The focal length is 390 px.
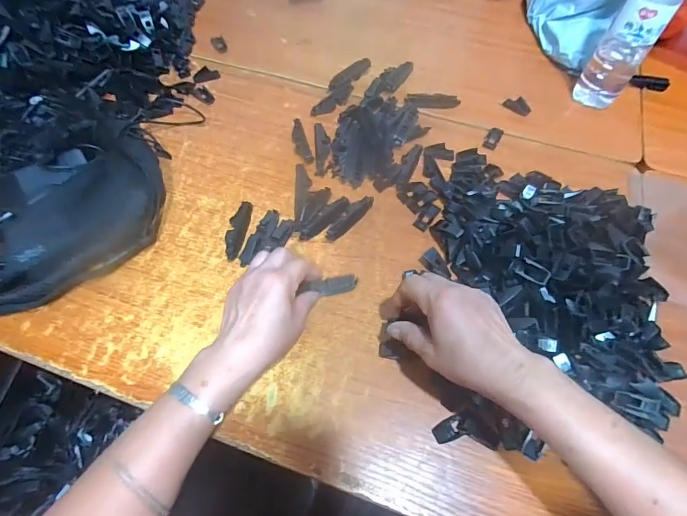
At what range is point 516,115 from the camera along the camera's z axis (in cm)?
59.0

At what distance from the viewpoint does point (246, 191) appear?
1.703 feet

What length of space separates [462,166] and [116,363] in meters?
0.48

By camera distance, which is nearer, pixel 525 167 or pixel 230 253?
pixel 230 253

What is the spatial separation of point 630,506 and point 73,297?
546mm

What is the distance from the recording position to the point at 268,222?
479 millimetres

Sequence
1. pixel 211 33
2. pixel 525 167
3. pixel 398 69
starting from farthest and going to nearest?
1. pixel 211 33
2. pixel 398 69
3. pixel 525 167

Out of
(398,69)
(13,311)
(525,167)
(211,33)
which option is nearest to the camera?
(13,311)

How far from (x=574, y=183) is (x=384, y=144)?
0.877 ft

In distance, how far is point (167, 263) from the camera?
46.4 centimetres

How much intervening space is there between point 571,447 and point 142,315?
0.42m

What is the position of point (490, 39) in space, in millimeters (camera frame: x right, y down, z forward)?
(256, -382, 678)

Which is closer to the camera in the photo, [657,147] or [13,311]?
[13,311]

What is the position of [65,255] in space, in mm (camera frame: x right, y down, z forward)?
(-316, -3, 442)

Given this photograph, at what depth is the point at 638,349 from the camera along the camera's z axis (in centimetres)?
39.3

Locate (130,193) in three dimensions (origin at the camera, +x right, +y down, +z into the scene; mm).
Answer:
(-254, -77, 462)

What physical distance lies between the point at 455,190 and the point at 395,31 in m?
0.37

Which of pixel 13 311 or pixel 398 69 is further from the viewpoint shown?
pixel 398 69

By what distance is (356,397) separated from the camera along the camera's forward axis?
1.287 ft

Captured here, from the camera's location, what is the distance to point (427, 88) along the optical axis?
0.63m

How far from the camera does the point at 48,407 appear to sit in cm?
65.4

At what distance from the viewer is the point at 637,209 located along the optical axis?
0.50 meters

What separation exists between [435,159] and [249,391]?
38.2 cm
